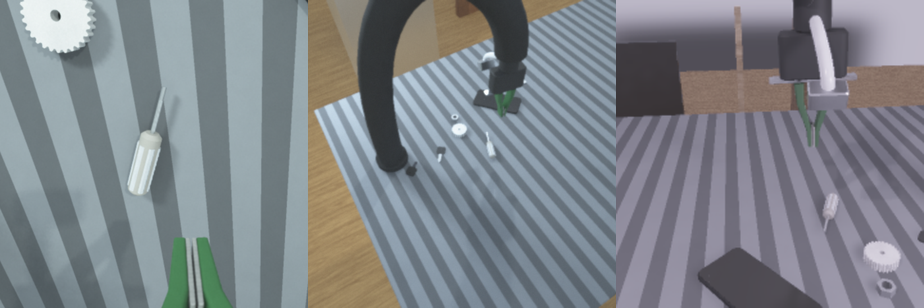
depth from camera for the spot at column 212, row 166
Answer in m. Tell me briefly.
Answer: Depth: 0.231 m.
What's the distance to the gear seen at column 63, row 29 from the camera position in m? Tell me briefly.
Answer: Approximately 0.188 m.
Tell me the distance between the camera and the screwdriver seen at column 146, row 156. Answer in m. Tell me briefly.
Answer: I'd say 0.214 m.
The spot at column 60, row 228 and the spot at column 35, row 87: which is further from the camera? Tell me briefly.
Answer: The spot at column 60, row 228, I'd say.
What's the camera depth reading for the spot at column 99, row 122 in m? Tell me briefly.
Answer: Approximately 0.225 m.
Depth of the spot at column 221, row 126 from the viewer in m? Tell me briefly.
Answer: That's 0.216 m.
